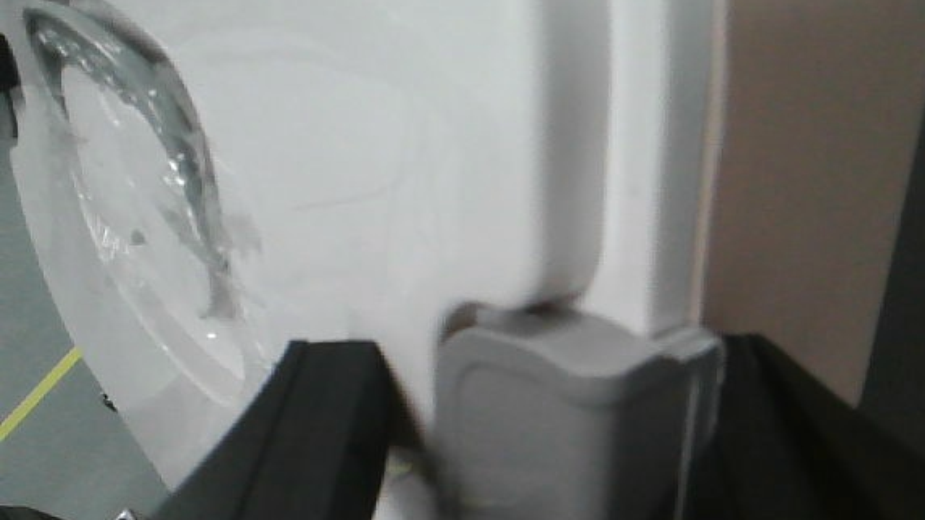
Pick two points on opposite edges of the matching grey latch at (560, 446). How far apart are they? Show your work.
Real span ~ 3.4 cm
Edge pixels: (433, 446), (704, 446)
Apparent span = 704 - 433 = 271 px
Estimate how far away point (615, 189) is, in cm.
8.6
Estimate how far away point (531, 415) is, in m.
0.087
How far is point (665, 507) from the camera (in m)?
0.091
